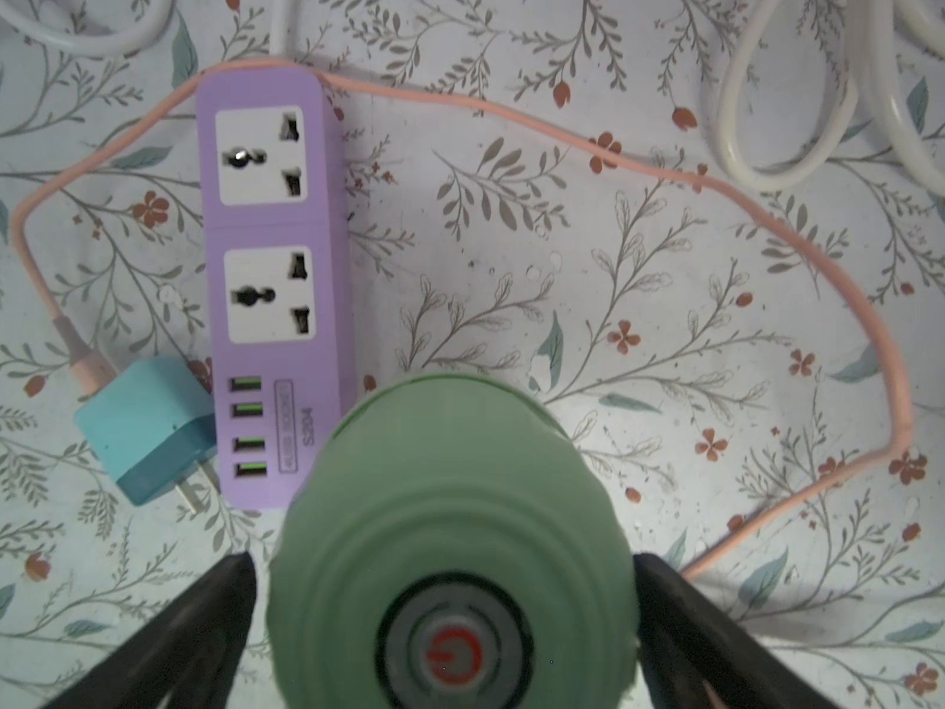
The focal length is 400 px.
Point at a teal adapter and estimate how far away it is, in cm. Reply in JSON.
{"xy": [147, 429], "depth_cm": 15.7}
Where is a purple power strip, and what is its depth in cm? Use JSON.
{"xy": [271, 246], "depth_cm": 14.9}
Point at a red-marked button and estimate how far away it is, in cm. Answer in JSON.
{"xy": [454, 651], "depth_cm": 6.6}
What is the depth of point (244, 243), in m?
0.148
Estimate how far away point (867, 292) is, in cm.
17.5
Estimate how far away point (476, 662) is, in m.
0.067
